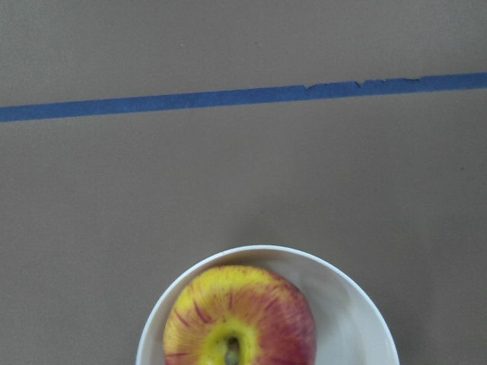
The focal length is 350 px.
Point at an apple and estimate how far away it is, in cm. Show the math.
Location: (240, 320)
Edges: (169, 315), (312, 315)
Span in pixels = 312 − 169 = 143 px
Physical span ≈ 6.7 cm
Distance from the camera = focal length × physical span ÷ span in pixels = 350 × 6.7 ÷ 143 = 16.4 cm
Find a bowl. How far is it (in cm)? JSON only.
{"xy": [358, 323], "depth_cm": 18.5}
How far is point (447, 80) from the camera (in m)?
0.212
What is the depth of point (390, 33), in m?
0.216
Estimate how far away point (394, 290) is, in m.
0.205
